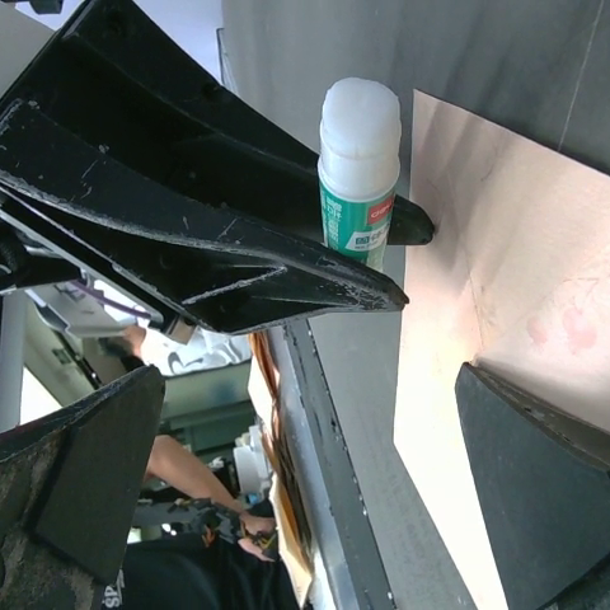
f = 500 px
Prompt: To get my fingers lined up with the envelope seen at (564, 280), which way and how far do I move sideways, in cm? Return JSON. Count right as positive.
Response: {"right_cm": 5.4}

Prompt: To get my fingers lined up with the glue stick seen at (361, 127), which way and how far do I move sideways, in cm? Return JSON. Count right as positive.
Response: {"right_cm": 1.2}

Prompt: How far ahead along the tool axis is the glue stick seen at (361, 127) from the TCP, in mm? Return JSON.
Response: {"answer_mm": 12}

